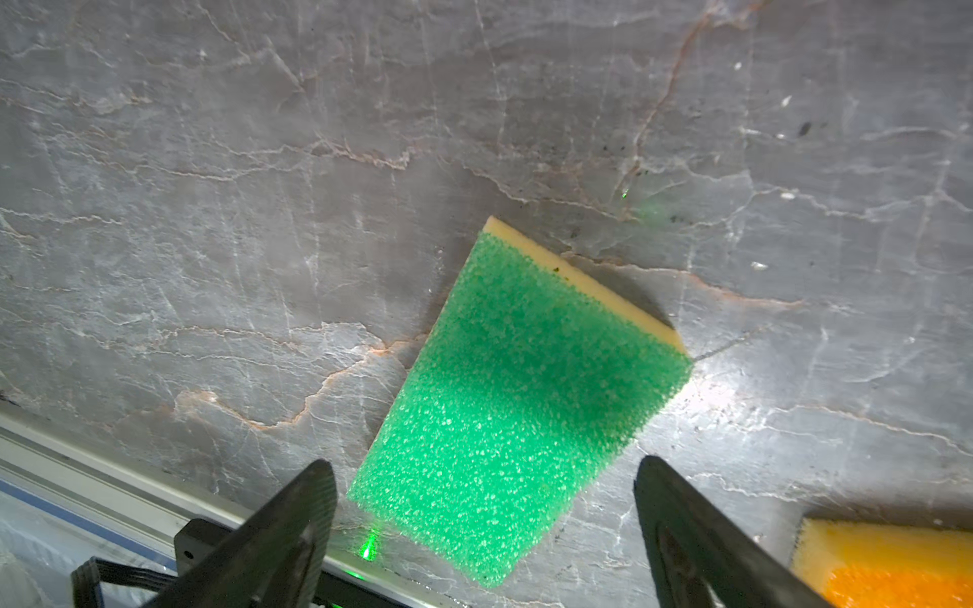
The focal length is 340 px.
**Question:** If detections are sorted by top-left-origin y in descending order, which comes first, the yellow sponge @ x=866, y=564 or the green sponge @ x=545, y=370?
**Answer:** the yellow sponge

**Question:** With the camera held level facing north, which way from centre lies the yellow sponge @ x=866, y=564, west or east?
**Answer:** east

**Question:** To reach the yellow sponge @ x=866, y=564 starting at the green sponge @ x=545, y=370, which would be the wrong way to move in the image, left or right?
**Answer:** left

